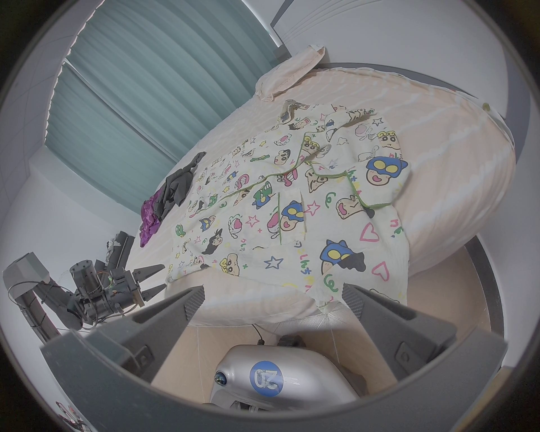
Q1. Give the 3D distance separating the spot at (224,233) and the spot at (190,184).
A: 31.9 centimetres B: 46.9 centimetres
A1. B: 46.9 centimetres

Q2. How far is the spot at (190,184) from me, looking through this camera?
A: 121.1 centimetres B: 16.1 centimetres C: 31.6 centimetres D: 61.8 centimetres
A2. D: 61.8 centimetres

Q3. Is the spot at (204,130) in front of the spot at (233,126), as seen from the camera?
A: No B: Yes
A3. A: No

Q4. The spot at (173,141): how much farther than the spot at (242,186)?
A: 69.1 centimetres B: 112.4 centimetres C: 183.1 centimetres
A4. B: 112.4 centimetres

